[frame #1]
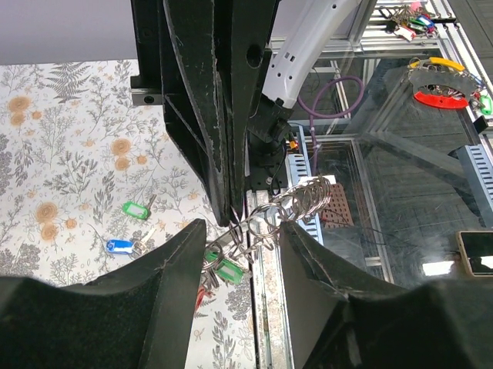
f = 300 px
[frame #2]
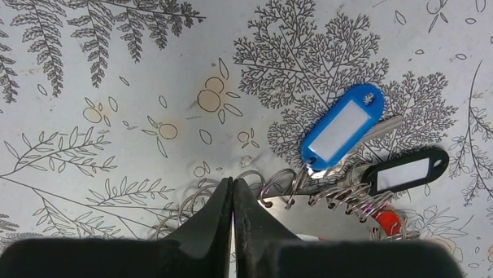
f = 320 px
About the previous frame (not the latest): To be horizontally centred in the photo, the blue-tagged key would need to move right.
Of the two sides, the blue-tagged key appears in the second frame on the right.
